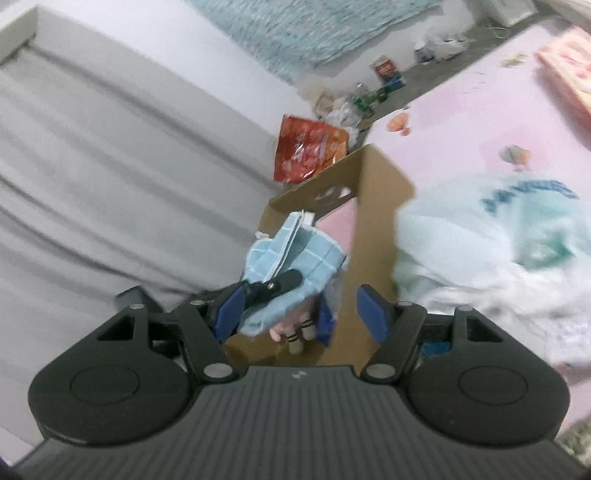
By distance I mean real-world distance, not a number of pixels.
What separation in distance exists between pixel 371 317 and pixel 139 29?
2.16 metres

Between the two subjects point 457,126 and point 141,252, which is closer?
point 457,126

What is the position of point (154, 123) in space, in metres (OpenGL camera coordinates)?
(-0.889, 0.679, -1.393)

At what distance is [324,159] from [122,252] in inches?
49.79

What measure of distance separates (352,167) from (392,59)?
1466mm

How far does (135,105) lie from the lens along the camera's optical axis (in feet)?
4.32

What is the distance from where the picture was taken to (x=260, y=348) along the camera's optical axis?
49.2 centimetres

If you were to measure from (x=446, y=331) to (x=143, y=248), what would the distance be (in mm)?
1488

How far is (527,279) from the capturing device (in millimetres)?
175

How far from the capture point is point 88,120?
111.7cm

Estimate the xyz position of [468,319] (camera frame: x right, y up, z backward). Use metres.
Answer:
(0.057, -0.029, -0.079)

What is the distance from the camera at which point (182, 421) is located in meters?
0.04

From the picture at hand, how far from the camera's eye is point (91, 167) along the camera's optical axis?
1138 millimetres

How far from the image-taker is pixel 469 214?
23.5cm

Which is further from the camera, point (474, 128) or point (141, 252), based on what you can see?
point (141, 252)

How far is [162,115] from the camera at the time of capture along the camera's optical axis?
1.41 m

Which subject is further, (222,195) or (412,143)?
(222,195)

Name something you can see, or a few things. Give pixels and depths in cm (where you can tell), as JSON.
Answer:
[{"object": "pale plastic bag", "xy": [499, 240], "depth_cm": 20.5}, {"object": "pink mat", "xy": [462, 122], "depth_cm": 42.7}, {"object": "cloth", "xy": [296, 255]}, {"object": "box", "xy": [373, 222], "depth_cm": 35.5}, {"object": "red snack bag", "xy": [310, 151], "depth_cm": 161.8}]
